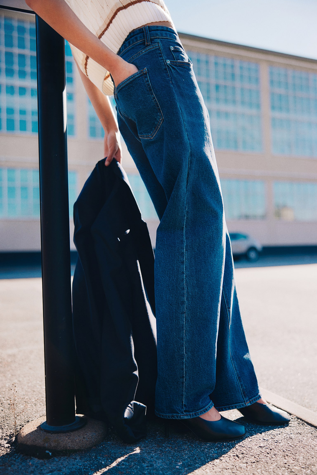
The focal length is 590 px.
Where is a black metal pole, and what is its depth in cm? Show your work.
Position in the image: (56, 232)
Endpoints: (39, 18), (62, 431)
Apparent size = √((62 − 39)² + (431 − 18)²) = 414 px
True size ≈ 108.7 cm
Depth = focal length × true size / apparent size = 590 × 108.7 / 414 = 154.9 cm
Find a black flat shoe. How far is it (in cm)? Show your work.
Position in the image: (215, 429)
Endpoints: (181, 422), (245, 432)
Apparent size = √((245 − 181)² + (432 − 422)²) = 65 px
True size ≈ 16.4 cm
Depth = focal length × true size / apparent size = 590 × 16.4 / 65 = 148.9 cm
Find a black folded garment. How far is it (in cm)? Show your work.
Position in the image: (112, 304)
Endpoints: (103, 159), (126, 441)
Apparent size = √((126 − 103)² + (441 − 159)²) = 283 px
True size ≈ 76.6 cm
Depth = focal length × true size / apparent size = 590 × 76.6 / 283 = 159.7 cm
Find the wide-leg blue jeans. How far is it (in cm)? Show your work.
Position in the image: (186, 231)
Endpoints: (154, 25), (211, 405)
Apparent size = √((211 − 154)² + (405 − 25)²) = 384 px
True size ≈ 100.3 cm
Depth = focal length × true size / apparent size = 590 × 100.3 / 384 = 154.1 cm
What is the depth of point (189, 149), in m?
1.512
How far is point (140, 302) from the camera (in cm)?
160.0
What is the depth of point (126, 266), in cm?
161.0
